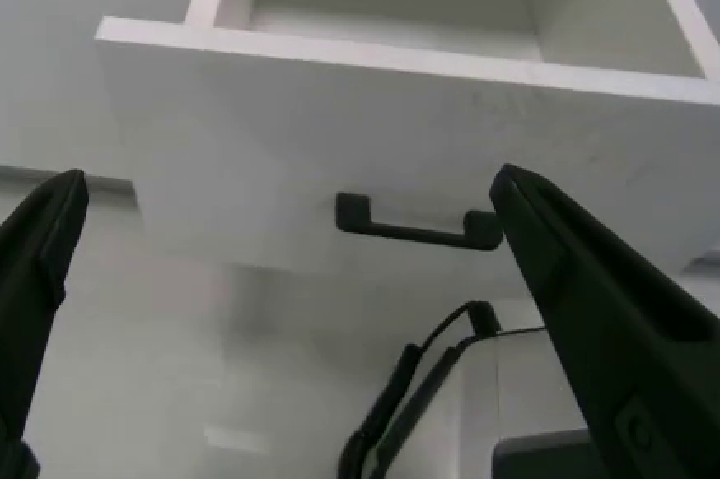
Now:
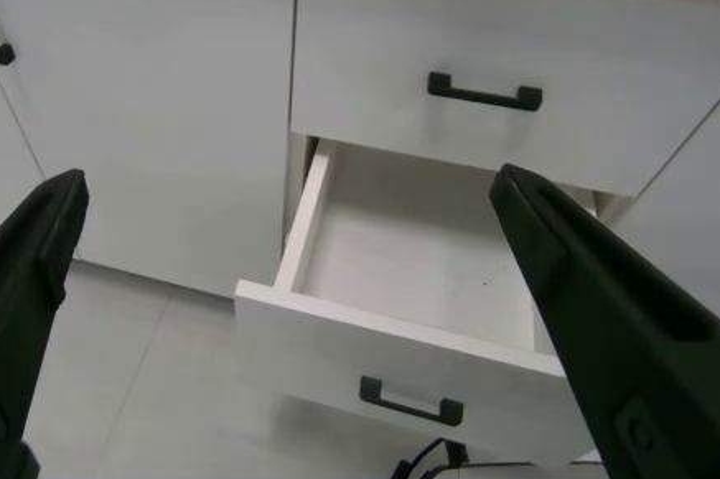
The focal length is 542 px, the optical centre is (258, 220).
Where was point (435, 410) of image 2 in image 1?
[458, 230]
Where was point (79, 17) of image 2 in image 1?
out of view
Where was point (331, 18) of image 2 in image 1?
out of view
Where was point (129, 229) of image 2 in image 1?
out of view
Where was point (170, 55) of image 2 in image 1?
out of view
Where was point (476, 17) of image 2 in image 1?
out of view
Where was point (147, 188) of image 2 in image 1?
out of view
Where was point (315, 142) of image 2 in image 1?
out of view
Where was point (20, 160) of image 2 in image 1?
out of view
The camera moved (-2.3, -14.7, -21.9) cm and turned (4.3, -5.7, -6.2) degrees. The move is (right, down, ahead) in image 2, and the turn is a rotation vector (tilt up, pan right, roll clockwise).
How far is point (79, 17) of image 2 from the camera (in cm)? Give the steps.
In image 1: out of view, so can't triangulate
Depth by eye ≈ 58.1 cm
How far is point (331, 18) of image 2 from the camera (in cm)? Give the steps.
In image 1: out of view, so can't triangulate
Depth by eye ≈ 50.6 cm
